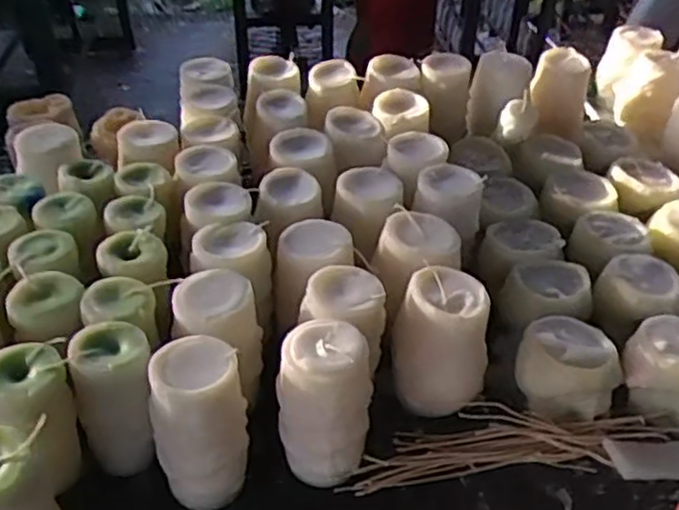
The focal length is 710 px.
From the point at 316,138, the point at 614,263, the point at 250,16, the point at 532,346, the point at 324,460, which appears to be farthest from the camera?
the point at 250,16

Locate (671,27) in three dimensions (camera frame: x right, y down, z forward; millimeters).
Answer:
(899, -616, 1918)

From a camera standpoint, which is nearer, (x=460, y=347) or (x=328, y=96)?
(x=460, y=347)

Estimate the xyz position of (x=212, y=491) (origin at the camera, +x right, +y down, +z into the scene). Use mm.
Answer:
(-88, 164, 493)

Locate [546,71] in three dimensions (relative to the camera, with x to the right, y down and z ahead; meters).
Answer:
(0.248, -0.220, 0.847)

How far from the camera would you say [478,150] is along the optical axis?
76.2 centimetres

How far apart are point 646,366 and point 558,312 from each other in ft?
0.254

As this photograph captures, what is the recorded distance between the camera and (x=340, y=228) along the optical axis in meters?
0.609

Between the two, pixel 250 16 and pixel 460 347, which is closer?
pixel 460 347

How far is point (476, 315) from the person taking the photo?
1.692 feet

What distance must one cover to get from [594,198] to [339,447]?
38.5cm

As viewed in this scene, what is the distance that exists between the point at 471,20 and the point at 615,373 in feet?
6.873

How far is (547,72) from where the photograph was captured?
2.779 ft

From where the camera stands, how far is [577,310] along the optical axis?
58.1 centimetres

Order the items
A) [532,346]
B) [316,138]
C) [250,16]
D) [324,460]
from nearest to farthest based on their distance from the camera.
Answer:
[324,460] → [532,346] → [316,138] → [250,16]

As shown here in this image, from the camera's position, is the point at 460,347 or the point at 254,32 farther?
the point at 254,32

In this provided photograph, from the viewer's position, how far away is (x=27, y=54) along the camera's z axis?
7.507 ft

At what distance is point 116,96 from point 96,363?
216.2cm

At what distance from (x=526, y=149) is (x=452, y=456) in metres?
0.377

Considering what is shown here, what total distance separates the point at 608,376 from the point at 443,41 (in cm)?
200.3

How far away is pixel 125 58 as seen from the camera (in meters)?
2.629

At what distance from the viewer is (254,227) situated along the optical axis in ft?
1.910

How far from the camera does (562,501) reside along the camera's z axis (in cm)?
51.3
